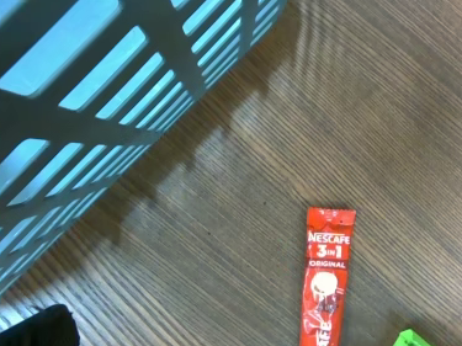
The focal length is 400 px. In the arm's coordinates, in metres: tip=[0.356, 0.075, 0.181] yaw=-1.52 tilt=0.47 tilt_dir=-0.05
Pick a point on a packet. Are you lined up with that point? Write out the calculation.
Packet: at (330, 222)
Spot straight below the gripper: (264, 234)
Error right in the picture ≈ 0.048 m
Error up in the picture ≈ 0.010 m
Picture right, in the arm's axes = (cos(yaw), sin(yaw)) = (cos(-1.52), sin(-1.52)) = (0.051, -0.999)
Picture up, in the arm's axes = (-sin(yaw), cos(yaw)) = (0.999, 0.051)
Move = error right × picture right + error up × picture up = 0.048 × (0.051, -0.999) + 0.010 × (0.999, 0.051) = (0.012, -0.047) m
Goal = tip + move = (0.356, 0.075) + (0.012, -0.047) = (0.368, 0.028) m
Distance to move = √(0.012² + (-0.047)²) = 0.049 m
Lined up (within 0.02 m)? 0.049 ≥ 0.02, so no
